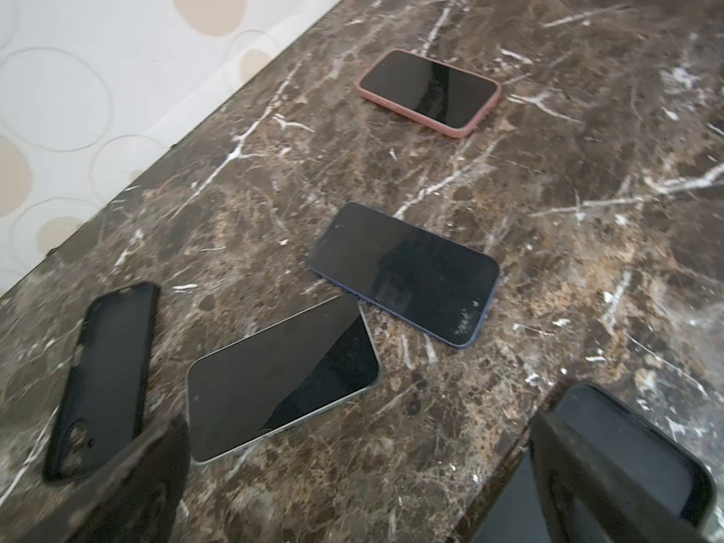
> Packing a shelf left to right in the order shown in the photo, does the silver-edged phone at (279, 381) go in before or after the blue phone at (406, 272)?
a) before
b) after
a
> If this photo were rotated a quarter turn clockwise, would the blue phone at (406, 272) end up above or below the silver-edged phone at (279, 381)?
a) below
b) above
a
